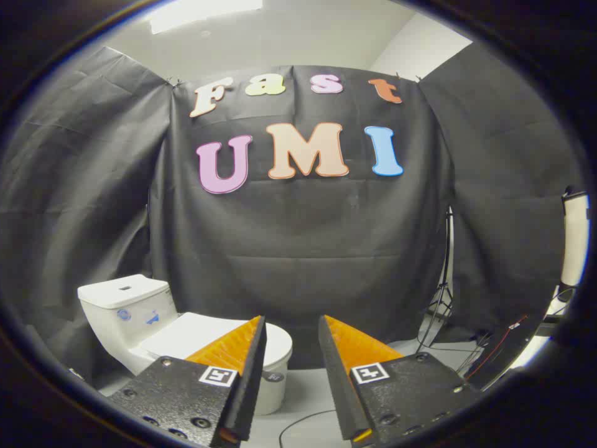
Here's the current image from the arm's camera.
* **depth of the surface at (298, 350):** 78 centimetres
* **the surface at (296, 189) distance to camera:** 83 centimetres
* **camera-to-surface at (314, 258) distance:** 82 centimetres
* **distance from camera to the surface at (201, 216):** 83 centimetres
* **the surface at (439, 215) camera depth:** 87 centimetres
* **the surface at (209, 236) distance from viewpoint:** 83 centimetres
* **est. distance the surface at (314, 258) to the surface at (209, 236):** 47 centimetres
